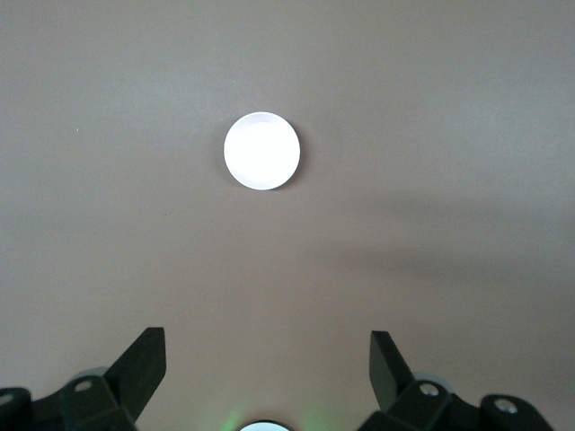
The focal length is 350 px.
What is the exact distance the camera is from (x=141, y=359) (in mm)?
127

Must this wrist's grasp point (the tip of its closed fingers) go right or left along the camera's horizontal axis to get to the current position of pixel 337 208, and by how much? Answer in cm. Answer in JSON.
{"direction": "right", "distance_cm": 9.1}

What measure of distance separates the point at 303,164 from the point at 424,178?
0.203 m

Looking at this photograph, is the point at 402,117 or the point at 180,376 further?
the point at 180,376

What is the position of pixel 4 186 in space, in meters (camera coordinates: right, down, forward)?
(-0.517, -0.060, 0.625)

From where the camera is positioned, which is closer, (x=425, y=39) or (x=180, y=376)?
(x=425, y=39)

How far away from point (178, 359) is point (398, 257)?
1.512ft

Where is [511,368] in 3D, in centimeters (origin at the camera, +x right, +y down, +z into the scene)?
(40.6, 27.4, 63.3)

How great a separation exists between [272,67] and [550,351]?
0.695 m

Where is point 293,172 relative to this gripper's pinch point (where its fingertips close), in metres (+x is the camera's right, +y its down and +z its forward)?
(0.015, -0.135, 0.382)

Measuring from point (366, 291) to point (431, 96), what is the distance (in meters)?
0.344

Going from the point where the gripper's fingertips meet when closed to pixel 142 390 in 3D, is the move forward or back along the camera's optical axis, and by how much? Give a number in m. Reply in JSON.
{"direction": "back", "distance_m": 0.035}

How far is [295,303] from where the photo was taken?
0.635 meters

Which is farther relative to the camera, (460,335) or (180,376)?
(180,376)

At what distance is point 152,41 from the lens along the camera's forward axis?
56.2 cm

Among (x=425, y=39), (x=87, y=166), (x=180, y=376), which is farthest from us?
(x=180, y=376)

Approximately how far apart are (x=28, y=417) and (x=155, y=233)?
0.555 meters

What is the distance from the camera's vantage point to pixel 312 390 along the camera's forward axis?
66.8 centimetres

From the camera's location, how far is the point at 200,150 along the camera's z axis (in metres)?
0.593

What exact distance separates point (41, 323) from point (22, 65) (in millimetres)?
475

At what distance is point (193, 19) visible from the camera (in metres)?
0.551

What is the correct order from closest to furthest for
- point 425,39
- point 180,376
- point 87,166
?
point 425,39, point 87,166, point 180,376

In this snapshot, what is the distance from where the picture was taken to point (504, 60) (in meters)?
0.535

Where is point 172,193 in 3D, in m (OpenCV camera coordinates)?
(-0.206, -0.045, 0.610)

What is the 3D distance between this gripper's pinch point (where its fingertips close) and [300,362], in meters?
0.537

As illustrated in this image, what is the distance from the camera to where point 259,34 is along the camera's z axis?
1.806 feet

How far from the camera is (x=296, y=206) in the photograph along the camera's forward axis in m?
0.601
